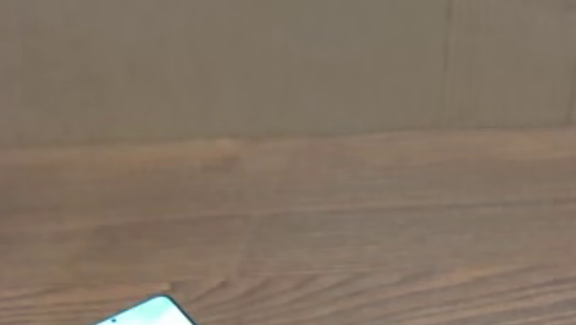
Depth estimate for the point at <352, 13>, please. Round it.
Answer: about 58 centimeters
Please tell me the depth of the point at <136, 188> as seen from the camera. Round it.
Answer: about 53 centimeters
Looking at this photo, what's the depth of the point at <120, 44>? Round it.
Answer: about 59 centimeters
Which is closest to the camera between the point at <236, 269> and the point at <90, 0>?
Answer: the point at <236, 269>
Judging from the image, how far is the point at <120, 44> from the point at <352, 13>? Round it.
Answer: about 23 centimeters
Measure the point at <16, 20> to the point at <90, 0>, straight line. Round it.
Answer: about 8 centimeters
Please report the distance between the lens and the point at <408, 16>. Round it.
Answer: about 58 centimeters
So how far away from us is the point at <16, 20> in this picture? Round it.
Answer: about 58 centimeters
